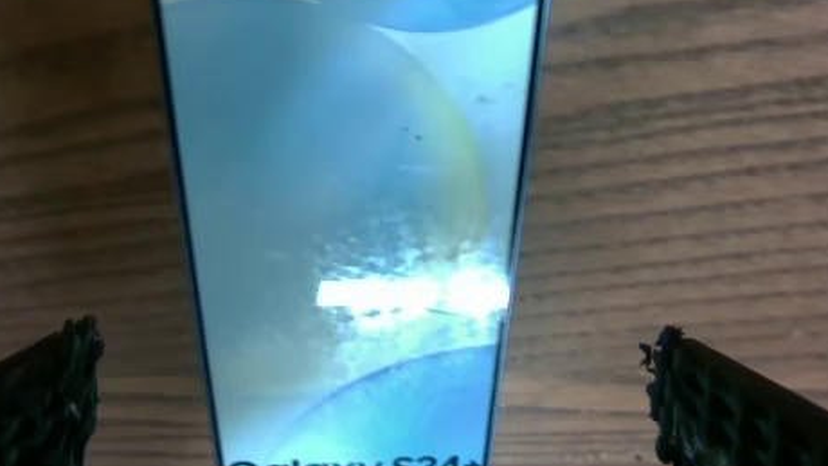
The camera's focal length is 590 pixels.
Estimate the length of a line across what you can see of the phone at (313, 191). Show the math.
Actual size ≈ 7.6 cm
Edge pixels: (180, 191), (522, 191)
Size in pixels = 522 − 180 = 342 px
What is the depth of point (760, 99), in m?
0.136
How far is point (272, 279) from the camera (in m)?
0.136
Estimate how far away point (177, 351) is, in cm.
15.6
